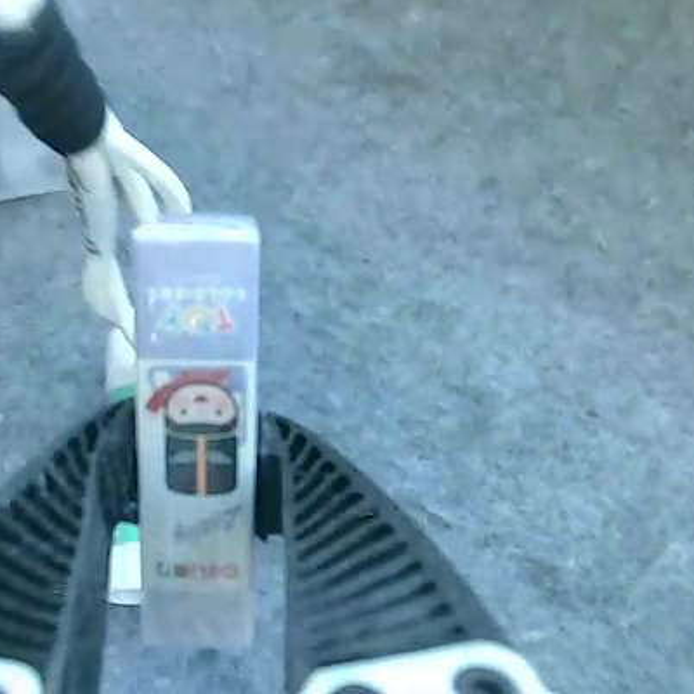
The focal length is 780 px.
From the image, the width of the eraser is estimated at 1.7 centimeters.
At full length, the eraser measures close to 6.5 centimeters.
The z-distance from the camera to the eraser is 10.9 centimeters.
